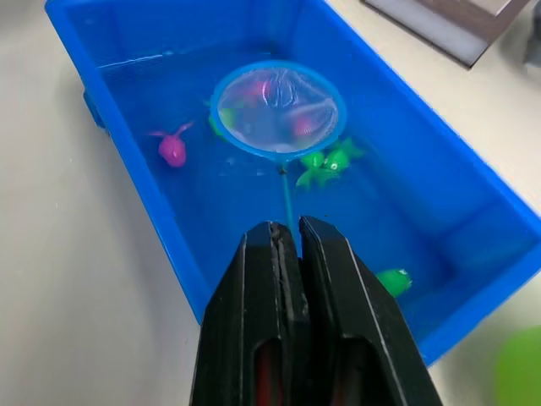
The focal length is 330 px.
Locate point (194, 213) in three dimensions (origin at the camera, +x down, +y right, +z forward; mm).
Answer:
(8, -50, 216)

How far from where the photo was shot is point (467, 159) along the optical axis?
0.634 feet

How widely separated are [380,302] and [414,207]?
0.606 ft

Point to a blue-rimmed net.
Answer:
(278,105)

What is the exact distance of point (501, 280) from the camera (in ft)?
0.523

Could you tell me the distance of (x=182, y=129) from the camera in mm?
237

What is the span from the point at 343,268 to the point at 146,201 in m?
0.115

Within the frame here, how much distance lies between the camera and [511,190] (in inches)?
7.30

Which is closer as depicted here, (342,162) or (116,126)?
(116,126)

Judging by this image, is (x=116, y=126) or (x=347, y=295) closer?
(x=347, y=295)

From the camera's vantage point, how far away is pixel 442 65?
356 millimetres

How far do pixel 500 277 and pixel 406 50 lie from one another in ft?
0.955

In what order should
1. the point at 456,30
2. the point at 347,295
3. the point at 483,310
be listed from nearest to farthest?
the point at 347,295 < the point at 483,310 < the point at 456,30

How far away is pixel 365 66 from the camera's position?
22.6cm

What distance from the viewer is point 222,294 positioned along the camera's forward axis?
6.5 centimetres

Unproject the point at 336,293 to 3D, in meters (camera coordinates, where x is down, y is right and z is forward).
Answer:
(0.017, 0.012, 0.061)

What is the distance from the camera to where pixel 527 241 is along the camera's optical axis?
0.177 m
